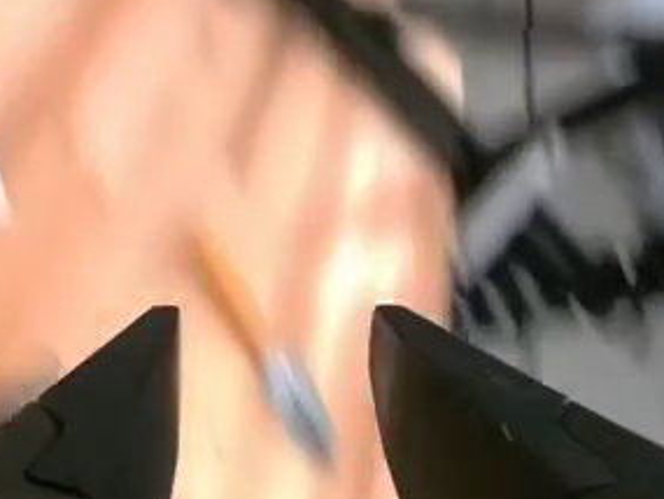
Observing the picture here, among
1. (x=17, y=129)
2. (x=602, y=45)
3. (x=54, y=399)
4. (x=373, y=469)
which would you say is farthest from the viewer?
(x=602, y=45)

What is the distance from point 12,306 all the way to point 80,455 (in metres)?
0.34

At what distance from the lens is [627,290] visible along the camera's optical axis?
35.42 inches

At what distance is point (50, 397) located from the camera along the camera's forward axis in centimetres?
7.3

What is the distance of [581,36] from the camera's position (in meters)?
0.71

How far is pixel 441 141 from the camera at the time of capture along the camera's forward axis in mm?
772

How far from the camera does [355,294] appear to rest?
604 mm

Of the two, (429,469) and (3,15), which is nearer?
(429,469)

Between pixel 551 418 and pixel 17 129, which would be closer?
pixel 551 418

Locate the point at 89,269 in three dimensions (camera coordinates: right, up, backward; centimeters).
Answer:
(-13.9, -1.2, -41.8)

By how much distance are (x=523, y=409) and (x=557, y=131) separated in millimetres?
677

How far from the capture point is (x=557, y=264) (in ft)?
2.92

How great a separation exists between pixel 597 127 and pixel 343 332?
0.31 meters

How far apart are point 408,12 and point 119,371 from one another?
721 mm

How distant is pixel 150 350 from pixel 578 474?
0.151 feet

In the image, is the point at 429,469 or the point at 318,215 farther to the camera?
the point at 318,215

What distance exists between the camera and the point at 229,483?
1.455 feet

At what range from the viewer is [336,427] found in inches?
20.93

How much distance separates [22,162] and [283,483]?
25.3 centimetres

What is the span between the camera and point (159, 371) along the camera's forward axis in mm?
83

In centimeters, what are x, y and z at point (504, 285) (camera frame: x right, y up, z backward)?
(19.4, -4.1, -91.6)

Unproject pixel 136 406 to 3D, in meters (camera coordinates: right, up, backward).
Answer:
(-0.019, -0.015, -0.073)

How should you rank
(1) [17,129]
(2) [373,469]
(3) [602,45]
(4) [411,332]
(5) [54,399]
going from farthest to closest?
(3) [602,45] → (2) [373,469] → (1) [17,129] → (4) [411,332] → (5) [54,399]
